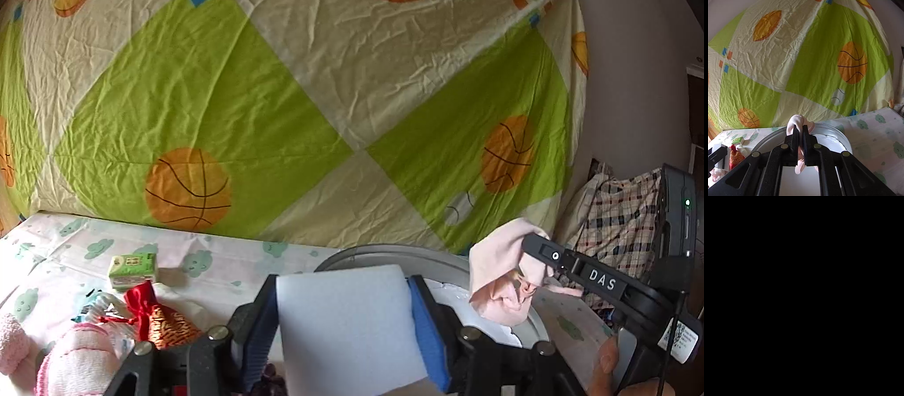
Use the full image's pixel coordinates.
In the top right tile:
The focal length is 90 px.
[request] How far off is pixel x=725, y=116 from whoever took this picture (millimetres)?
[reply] 432 millimetres
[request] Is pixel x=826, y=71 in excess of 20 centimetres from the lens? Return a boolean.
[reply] true
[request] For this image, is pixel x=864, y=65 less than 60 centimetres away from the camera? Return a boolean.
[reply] true
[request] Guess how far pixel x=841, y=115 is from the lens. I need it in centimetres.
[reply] 38.5 centimetres
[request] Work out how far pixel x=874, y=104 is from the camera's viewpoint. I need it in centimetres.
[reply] 34.8 centimetres
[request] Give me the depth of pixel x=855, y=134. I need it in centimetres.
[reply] 26.5 centimetres
